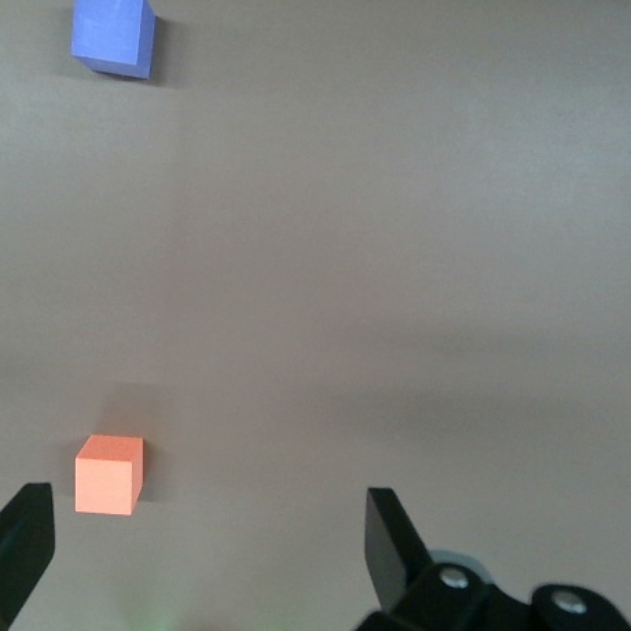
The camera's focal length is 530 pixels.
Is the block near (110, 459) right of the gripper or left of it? left
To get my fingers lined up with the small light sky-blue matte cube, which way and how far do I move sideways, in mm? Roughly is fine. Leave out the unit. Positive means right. -106
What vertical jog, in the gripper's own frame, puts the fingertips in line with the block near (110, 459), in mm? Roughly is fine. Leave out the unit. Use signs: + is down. 150
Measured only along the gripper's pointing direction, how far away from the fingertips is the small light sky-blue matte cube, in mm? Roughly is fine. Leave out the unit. 338
